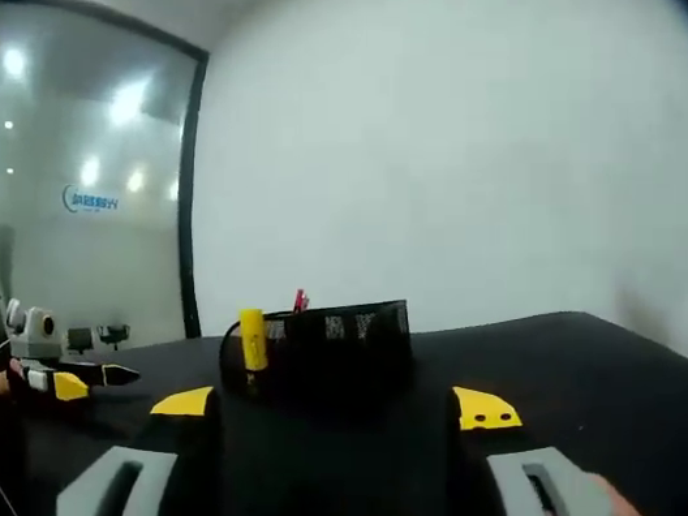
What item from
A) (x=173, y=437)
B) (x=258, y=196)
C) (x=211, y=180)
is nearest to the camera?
(x=173, y=437)

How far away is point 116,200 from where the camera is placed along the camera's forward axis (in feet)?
2.519

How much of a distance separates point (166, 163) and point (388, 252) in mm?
1034

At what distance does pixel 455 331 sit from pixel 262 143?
82.0 cm

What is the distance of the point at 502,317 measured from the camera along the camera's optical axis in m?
0.519

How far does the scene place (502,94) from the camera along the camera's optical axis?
50.8 cm

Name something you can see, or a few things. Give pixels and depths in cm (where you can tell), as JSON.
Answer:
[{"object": "glass partition", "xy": [54, 202]}, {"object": "yellow glue stick", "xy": [252, 339], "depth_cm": 34.2}]

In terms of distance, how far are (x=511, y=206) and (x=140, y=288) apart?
1.198 meters

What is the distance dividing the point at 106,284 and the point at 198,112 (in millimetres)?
933

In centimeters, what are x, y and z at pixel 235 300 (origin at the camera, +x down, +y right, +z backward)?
(14.5, -37.4, -89.1)

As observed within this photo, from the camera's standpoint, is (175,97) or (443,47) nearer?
(443,47)

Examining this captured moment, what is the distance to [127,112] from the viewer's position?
78.7 centimetres

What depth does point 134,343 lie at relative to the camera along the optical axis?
0.767m

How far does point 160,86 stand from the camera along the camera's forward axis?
939 mm

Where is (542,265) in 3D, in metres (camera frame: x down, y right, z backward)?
(0.012, 0.424, -0.478)

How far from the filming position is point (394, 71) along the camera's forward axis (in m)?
0.650

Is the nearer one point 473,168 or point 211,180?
point 473,168

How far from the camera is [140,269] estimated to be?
2.760 feet
